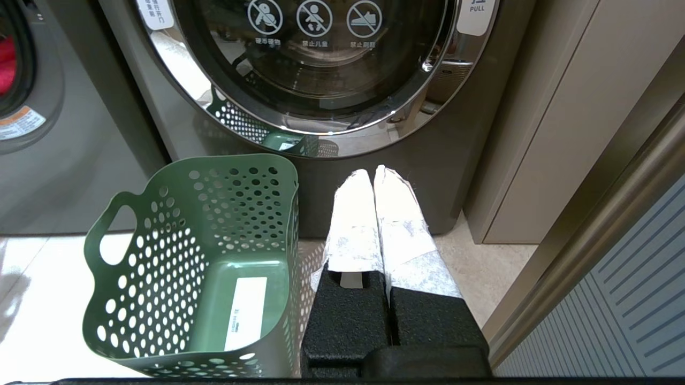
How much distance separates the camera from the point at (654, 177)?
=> Around 27.5 centimeters
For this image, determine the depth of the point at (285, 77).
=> Around 58.2 centimeters
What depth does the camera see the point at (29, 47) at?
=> Around 60.3 centimeters
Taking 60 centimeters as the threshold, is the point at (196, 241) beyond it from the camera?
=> Yes
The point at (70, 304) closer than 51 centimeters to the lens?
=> No
